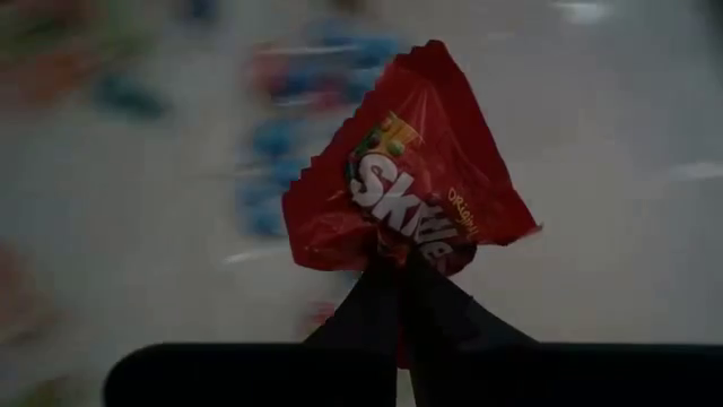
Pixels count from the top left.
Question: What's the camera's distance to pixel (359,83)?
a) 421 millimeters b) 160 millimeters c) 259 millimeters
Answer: c

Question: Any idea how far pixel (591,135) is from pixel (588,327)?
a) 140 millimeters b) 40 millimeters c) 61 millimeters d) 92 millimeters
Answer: a

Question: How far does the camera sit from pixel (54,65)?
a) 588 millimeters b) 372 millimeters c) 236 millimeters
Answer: c

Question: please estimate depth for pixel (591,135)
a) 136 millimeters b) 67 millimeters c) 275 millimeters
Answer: c

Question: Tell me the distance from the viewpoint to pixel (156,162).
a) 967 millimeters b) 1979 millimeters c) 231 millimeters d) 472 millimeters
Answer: c

